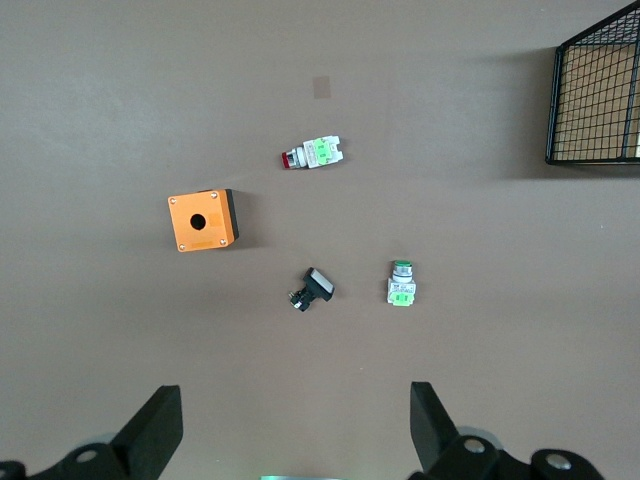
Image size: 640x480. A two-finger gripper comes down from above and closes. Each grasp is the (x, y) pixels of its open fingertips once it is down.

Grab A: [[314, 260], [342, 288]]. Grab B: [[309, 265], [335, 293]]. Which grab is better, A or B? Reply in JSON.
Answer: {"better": "B", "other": "slips"}

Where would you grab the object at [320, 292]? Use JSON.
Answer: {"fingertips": [[309, 292], [329, 272]]}

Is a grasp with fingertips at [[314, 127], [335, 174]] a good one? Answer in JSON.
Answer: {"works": true}

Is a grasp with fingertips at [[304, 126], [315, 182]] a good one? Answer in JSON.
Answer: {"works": true}

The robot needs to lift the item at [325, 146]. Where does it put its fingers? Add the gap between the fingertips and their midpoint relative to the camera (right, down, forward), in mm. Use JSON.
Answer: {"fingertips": [[307, 134], [317, 173]], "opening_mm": 56, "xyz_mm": [-15, -128, 554]}

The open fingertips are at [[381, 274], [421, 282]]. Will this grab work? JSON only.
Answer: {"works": true}

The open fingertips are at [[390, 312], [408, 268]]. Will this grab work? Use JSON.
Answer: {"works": false, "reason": "finger_hits_object"}

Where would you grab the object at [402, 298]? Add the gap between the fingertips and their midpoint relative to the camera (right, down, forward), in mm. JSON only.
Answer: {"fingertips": [[381, 279], [420, 282]], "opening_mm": 58, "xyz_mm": [118, 56, 587]}

